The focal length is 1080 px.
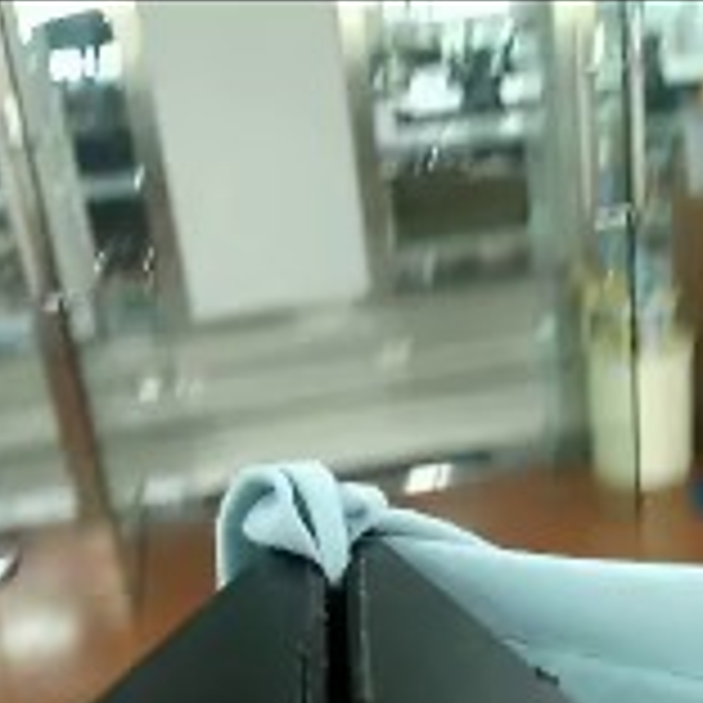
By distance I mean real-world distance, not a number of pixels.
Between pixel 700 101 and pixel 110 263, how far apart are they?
0.86 metres

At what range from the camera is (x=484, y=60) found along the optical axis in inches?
59.66

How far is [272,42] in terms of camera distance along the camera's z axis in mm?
1453

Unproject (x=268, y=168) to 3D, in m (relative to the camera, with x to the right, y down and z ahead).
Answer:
(-0.115, -0.252, 1.505)

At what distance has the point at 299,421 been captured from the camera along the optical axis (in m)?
1.64

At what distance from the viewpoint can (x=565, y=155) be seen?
157.6 cm

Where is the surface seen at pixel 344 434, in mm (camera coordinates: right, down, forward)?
(-10, 128, 1660)

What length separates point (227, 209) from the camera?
1.51m

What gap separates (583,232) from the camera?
1616 mm

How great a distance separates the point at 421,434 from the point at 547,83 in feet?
1.81

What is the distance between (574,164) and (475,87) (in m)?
0.19

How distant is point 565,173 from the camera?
5.198 ft

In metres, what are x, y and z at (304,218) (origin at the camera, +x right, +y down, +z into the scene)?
(-0.067, -0.188, 1.540)

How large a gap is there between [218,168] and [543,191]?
0.47 metres

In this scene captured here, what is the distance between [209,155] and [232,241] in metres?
0.12

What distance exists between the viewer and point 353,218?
155.2 cm

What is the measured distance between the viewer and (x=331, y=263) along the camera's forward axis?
5.147 ft

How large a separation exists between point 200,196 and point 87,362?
0.29 metres
